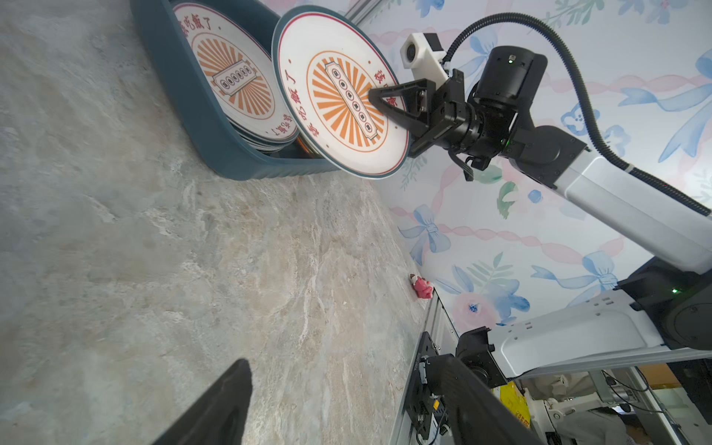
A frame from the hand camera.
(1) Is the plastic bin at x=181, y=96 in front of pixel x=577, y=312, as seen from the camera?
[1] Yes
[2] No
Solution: 1
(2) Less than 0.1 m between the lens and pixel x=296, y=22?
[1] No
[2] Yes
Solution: 1
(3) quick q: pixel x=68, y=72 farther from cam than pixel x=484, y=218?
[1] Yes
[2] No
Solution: 2
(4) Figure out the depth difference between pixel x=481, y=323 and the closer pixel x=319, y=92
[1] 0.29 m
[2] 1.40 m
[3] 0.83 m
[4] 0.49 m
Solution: 4
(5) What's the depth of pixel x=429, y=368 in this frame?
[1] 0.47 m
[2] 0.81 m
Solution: 1
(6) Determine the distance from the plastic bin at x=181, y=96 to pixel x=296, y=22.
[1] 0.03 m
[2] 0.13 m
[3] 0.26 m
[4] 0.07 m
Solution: 2
